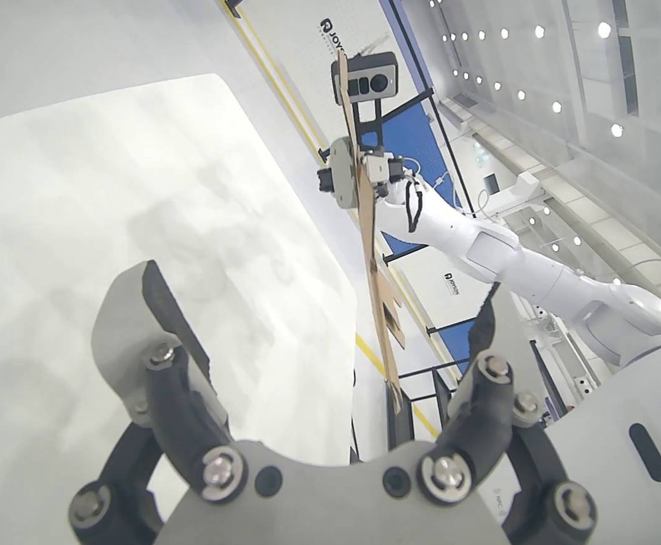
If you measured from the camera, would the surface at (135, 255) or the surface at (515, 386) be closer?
The surface at (515, 386) is the nearer one.
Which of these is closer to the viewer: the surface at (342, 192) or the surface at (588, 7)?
The surface at (342, 192) is closest.
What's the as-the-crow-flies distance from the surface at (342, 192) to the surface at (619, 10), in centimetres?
About 501.2 centimeters, straight-line.
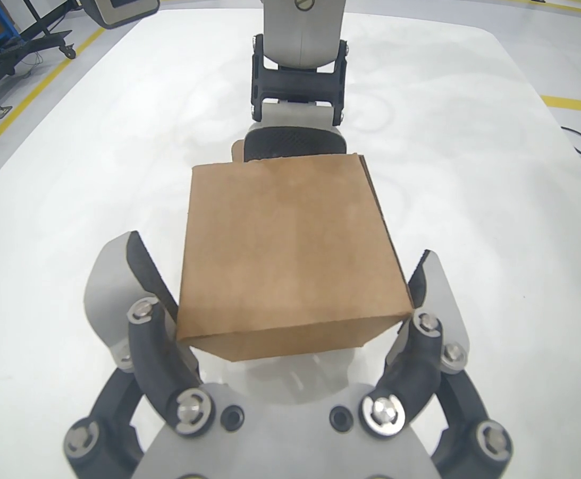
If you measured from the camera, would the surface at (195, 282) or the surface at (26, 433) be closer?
The surface at (195, 282) is the nearer one.
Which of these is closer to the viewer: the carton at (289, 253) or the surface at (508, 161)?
The carton at (289, 253) is closest.
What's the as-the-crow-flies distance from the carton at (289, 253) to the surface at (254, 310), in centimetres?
About 2.5 centimeters, straight-line.
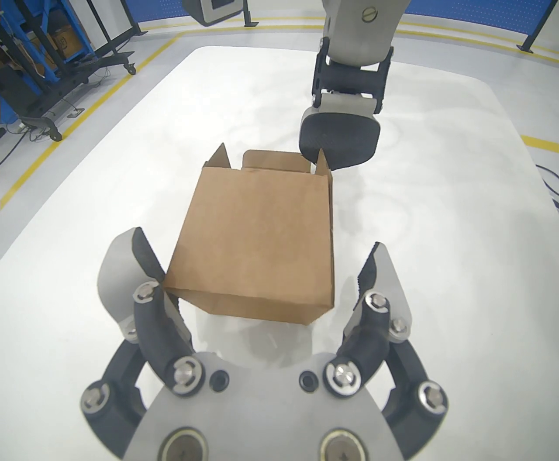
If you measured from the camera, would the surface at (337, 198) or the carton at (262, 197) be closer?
The carton at (262, 197) is the nearer one.
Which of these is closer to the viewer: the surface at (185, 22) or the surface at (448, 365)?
The surface at (448, 365) is closest.
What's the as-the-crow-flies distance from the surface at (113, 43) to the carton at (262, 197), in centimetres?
About 368.0 centimeters, straight-line.
